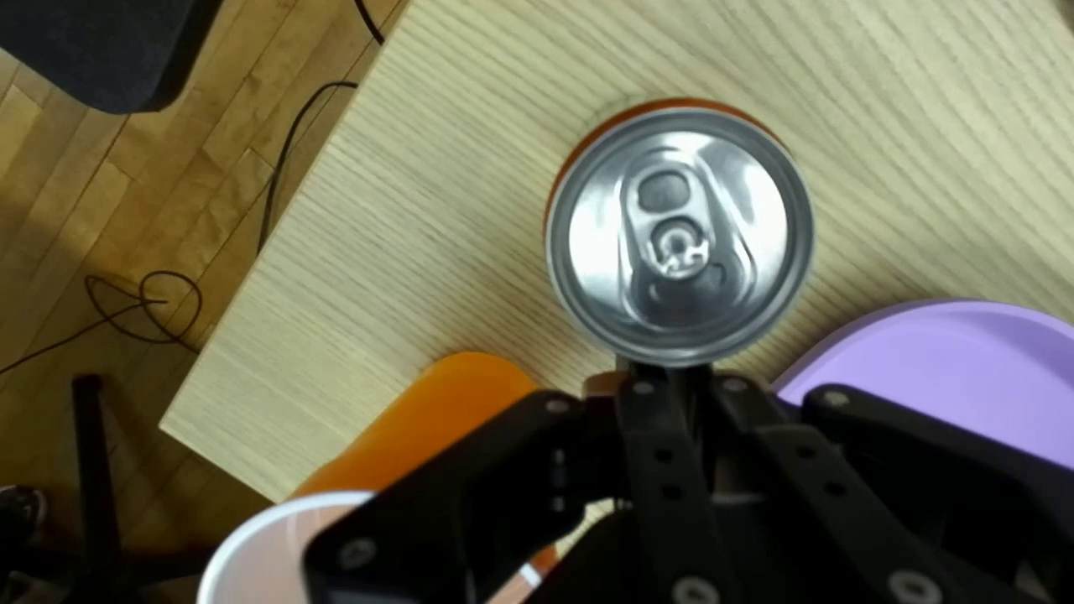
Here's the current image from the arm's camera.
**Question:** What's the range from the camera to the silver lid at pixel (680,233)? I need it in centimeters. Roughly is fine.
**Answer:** Roughly 13 cm.

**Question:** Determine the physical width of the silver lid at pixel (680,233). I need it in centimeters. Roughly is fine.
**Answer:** Roughly 5 cm.

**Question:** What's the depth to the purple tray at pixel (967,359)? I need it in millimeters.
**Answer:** Roughly 228 mm.

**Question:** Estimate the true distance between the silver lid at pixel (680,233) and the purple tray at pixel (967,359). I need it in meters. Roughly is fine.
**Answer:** Roughly 0.17 m.

